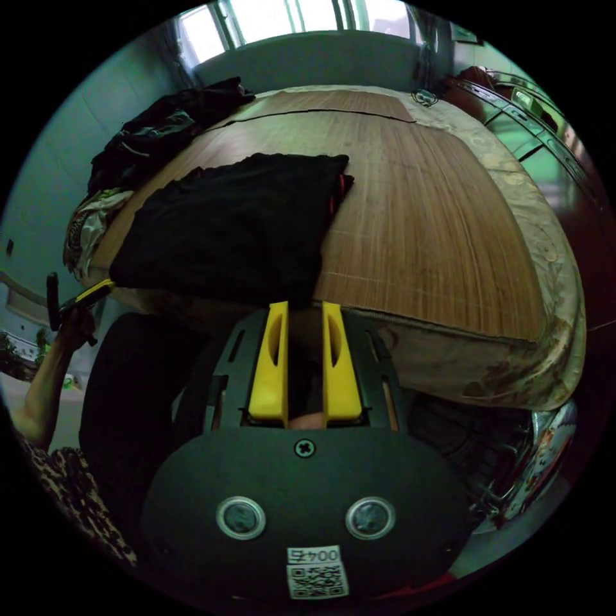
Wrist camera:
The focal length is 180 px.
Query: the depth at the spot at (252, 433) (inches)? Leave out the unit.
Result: 2
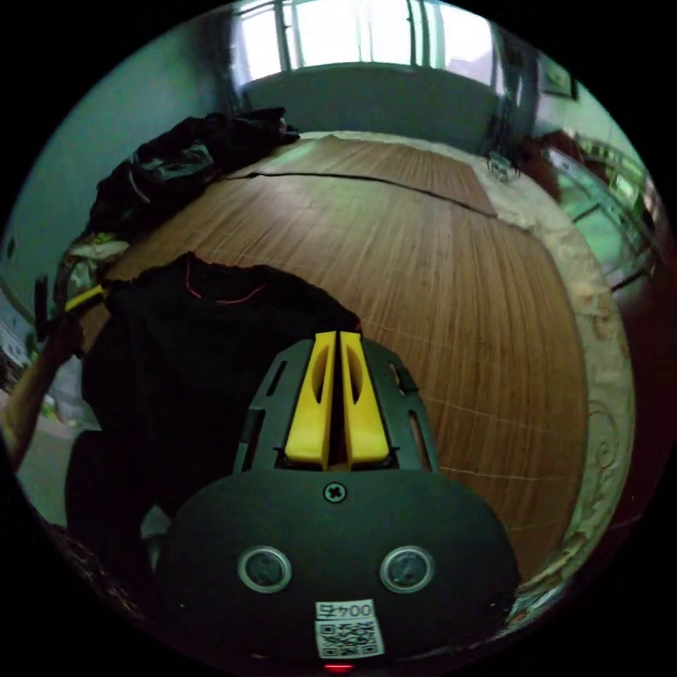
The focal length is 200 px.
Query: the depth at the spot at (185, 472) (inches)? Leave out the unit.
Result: 5
